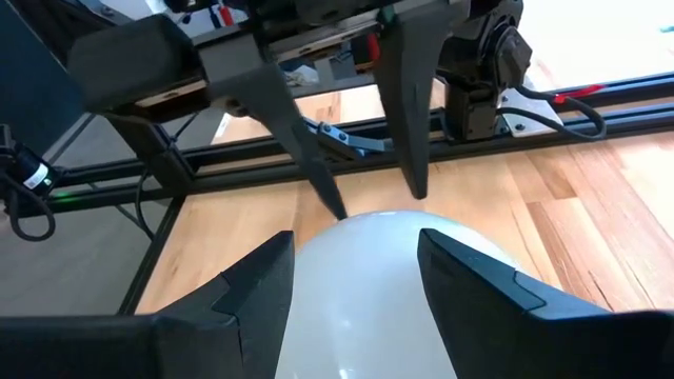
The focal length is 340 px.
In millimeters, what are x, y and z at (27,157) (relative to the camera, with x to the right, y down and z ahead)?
(-405, -44, 448)

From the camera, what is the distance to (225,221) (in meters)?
0.397

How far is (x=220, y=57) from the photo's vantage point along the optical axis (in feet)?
0.412

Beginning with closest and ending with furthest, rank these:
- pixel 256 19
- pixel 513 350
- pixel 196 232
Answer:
pixel 513 350 → pixel 256 19 → pixel 196 232

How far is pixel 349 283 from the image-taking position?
12.1 centimetres

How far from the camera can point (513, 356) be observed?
2.45 inches

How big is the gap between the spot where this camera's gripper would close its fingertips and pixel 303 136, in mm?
57

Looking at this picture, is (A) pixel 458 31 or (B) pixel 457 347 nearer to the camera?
(B) pixel 457 347

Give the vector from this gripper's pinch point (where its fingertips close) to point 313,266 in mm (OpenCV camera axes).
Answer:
(-19, 10, 21)

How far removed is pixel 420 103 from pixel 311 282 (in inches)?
3.34

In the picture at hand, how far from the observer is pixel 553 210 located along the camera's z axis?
312mm

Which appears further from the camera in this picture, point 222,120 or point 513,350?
point 222,120

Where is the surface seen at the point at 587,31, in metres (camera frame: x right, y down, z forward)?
(0.377, -0.239, 0.508)

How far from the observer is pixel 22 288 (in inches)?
47.98

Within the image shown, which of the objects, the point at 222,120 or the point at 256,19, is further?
the point at 222,120

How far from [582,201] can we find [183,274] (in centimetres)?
39.6

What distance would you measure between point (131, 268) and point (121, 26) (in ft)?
1.217

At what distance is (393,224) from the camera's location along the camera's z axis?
14.2 centimetres

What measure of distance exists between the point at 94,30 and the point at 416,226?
1.053 ft

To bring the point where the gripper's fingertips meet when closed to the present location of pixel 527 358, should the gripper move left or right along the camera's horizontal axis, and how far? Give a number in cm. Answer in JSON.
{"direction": "right", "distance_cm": 2.3}

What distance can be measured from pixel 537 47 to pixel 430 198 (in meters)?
0.334

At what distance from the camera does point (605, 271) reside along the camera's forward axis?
0.266m

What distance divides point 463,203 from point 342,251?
9.49 inches

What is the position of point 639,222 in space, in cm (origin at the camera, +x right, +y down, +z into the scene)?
(25.7, 2.7, 28.6)

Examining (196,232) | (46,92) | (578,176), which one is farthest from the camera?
(46,92)

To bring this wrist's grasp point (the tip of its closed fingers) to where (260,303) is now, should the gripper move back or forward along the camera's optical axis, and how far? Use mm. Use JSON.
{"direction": "back", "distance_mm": 39}

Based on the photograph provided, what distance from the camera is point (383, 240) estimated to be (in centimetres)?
13.6
